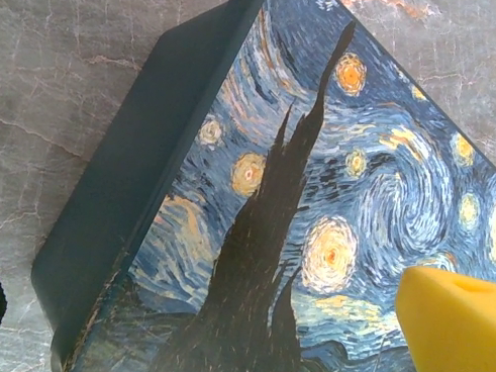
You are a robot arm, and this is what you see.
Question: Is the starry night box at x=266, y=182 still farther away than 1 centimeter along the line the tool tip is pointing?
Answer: yes

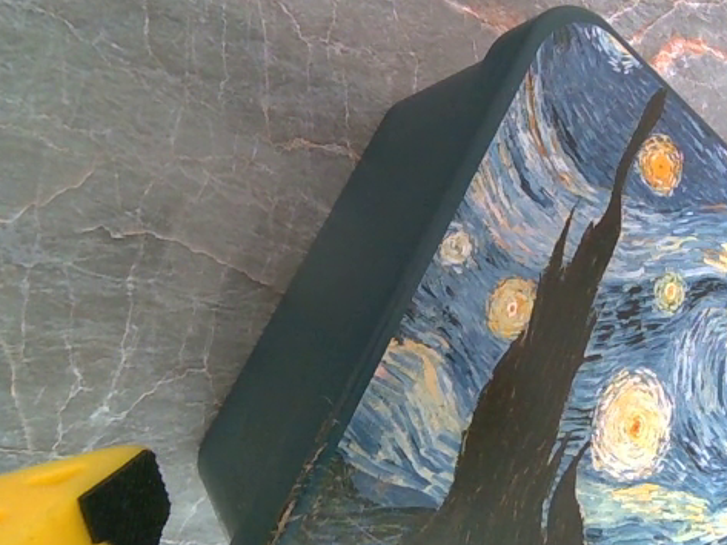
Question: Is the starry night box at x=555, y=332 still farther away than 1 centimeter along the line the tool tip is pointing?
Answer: yes

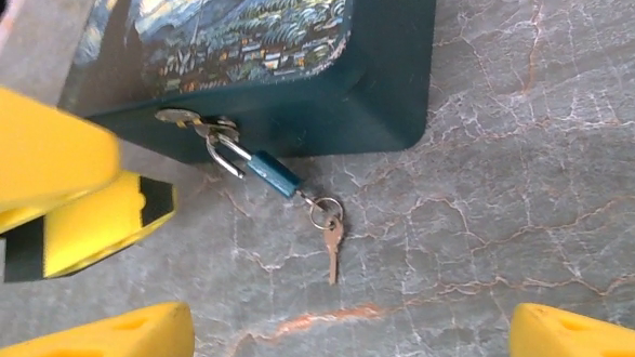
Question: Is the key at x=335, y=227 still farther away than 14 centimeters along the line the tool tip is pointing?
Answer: no

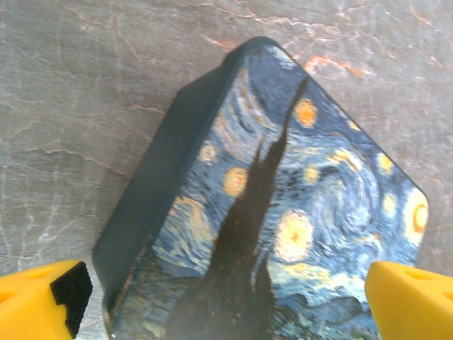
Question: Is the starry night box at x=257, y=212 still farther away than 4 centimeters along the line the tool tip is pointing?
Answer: no

